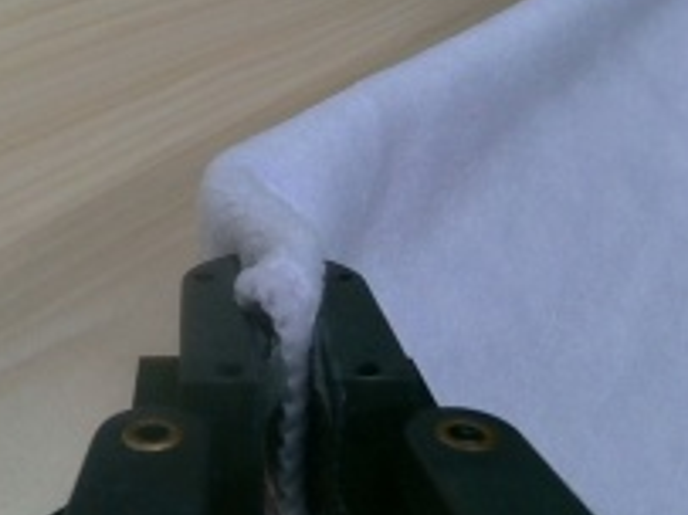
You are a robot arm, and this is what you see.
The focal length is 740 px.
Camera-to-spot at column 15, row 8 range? 25.0cm.
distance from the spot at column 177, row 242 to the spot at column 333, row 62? 13.4cm.
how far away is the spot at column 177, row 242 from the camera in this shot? 21.2cm.
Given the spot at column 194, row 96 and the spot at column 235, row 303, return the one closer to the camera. The spot at column 235, row 303.
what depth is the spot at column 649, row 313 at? 25.2cm.
